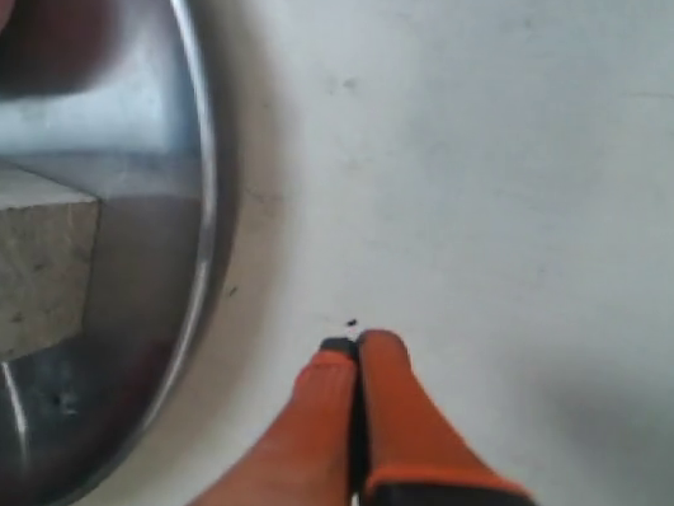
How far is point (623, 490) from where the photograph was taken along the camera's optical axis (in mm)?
151

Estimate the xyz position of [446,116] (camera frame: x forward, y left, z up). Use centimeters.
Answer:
(15.5, -2.7, 3.4)

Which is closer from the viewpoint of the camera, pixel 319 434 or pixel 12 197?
pixel 319 434

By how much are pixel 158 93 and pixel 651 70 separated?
0.133 m

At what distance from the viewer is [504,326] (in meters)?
0.157

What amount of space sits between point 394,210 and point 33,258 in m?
0.106

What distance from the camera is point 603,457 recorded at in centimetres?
15.2

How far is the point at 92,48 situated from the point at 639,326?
0.174 m

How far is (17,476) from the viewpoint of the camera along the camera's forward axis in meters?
0.226

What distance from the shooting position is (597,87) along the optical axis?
0.139m

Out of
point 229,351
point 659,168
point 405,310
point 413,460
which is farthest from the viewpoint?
point 229,351

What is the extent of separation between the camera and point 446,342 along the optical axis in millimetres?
164

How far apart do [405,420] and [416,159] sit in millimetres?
87

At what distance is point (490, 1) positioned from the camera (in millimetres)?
146

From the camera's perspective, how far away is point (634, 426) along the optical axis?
0.484ft

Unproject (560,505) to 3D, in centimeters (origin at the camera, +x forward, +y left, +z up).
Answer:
(15.8, -5.5, -6.2)

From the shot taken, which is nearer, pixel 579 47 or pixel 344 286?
pixel 579 47

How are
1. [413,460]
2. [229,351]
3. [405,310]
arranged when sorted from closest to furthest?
[413,460] < [405,310] < [229,351]

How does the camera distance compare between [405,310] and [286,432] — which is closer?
[286,432]

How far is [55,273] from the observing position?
0.642 feet

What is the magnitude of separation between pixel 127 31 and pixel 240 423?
0.124 meters

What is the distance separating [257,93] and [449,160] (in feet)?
0.194

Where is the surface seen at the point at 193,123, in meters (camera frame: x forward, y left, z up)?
(0.183, 0.042, 0.038)
